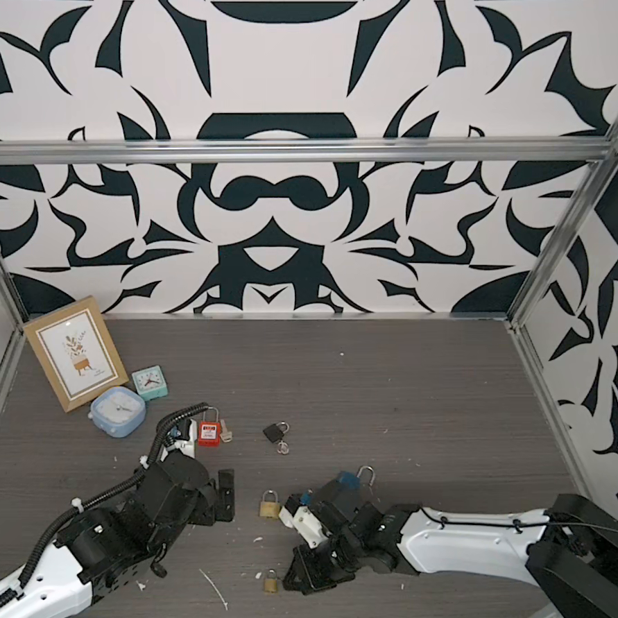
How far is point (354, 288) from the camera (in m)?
1.238
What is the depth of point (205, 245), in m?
1.136
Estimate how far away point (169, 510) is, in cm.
56.2
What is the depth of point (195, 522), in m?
0.703
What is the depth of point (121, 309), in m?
1.275
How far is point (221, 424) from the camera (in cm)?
104.5
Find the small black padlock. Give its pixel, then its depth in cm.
(275, 432), 103.4 cm
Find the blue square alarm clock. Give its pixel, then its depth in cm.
(115, 411), 102.7 cm
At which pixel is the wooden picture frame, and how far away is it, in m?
(79, 356), 1.047 m
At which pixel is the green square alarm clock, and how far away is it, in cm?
(150, 383), 109.3 cm
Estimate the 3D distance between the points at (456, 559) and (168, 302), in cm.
88.2
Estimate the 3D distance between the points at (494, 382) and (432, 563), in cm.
64.1
